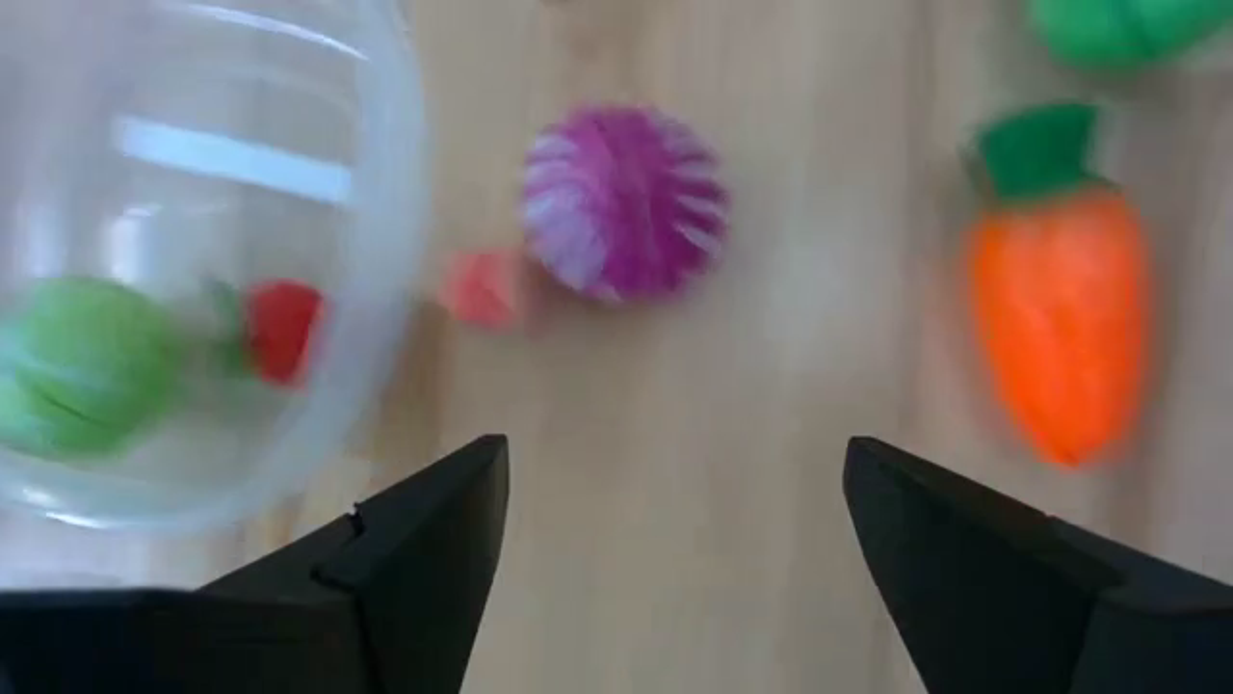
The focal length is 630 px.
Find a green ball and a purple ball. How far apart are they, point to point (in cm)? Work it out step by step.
Green ball: at (91, 349), depth ~ 16.6 cm
Purple ball: at (623, 193), depth ~ 15.4 cm
Difference across the image ~ 14.8 cm
Depth difference = 16.6 - 15.4 = 1.2 cm
Distance = sqrt(difference across the image**2 + depth difference**2) = sqrt(14.8**2 + 1.2**2) = 14.8 cm
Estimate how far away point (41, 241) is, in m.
0.21
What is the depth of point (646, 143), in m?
0.16
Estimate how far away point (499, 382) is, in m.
0.20
